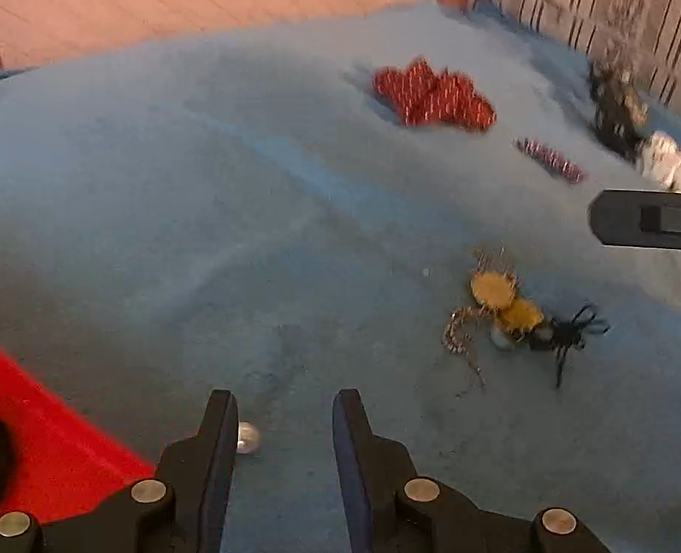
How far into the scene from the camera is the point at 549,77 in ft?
1.58

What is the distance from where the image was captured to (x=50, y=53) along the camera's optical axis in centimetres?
36.7

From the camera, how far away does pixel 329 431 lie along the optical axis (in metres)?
0.16

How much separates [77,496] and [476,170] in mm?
299

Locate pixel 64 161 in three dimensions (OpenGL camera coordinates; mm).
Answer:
(-174, 75, -244)

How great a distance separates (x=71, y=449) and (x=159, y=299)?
0.254 ft

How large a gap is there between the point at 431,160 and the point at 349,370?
7.00 inches

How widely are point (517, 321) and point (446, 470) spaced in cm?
8.7

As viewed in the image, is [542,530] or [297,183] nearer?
[542,530]

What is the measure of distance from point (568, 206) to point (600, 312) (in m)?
0.10

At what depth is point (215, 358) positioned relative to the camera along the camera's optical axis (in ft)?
0.57

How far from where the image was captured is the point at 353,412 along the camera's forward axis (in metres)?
0.10

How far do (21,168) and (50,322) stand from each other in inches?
5.43

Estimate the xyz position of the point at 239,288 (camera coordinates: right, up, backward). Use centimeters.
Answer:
(-4.5, -0.5, -20.0)

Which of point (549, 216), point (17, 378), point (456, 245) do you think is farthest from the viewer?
point (549, 216)

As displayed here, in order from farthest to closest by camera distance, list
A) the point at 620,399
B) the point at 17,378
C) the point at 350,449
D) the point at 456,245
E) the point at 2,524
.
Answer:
1. the point at 456,245
2. the point at 620,399
3. the point at 17,378
4. the point at 350,449
5. the point at 2,524

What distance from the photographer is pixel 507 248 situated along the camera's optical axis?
0.824ft

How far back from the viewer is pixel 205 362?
0.17 metres

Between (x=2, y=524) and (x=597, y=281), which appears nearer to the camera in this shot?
(x=2, y=524)

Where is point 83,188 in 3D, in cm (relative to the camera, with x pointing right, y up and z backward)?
(-14.7, 5.2, -22.8)

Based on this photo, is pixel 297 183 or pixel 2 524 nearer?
pixel 2 524

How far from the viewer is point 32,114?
0.924ft

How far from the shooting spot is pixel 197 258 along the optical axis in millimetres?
208
